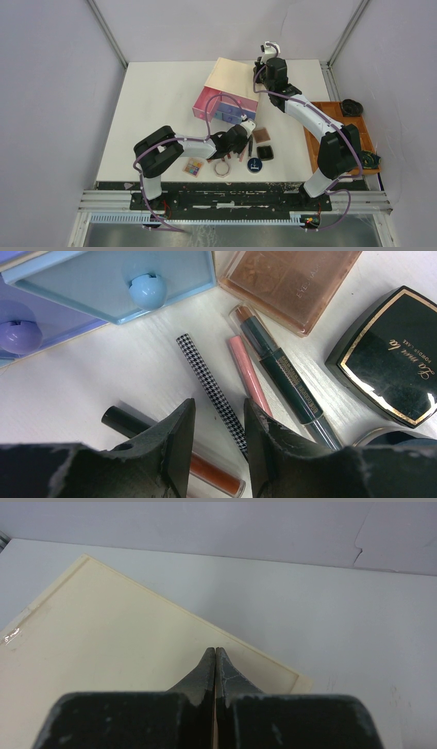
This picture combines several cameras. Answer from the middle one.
Say which of the pink tube located at (247, 372) and the brown compact located at (288, 282) is closer to the gripper's fingertips. The pink tube
gripper axis vs the blue drawer located at (102, 282): inside 0.043 metres? Yes or no? No
Report fingertip-to-black cap located at (123, 422) range. In m, please. Approximately 0.065 metres
